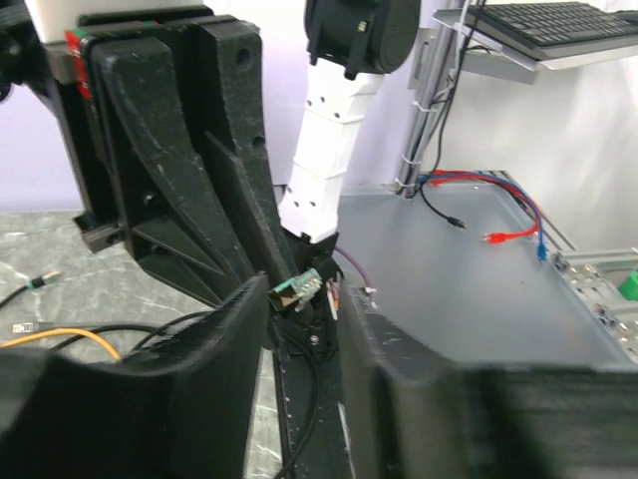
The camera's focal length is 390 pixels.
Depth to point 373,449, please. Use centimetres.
6.7cm

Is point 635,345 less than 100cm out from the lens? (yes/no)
Yes

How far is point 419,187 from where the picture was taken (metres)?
0.823m

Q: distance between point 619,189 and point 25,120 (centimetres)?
141.0cm

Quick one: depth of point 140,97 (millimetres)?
118mm

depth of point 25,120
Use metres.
0.616m

